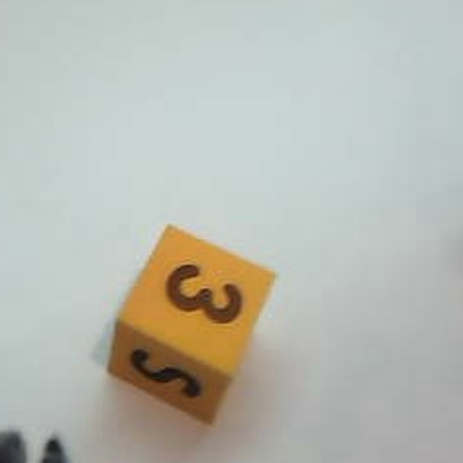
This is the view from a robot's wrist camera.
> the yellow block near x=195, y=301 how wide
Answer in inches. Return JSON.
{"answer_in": 1.9}
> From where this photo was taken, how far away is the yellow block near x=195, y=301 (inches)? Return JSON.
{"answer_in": 14.2}
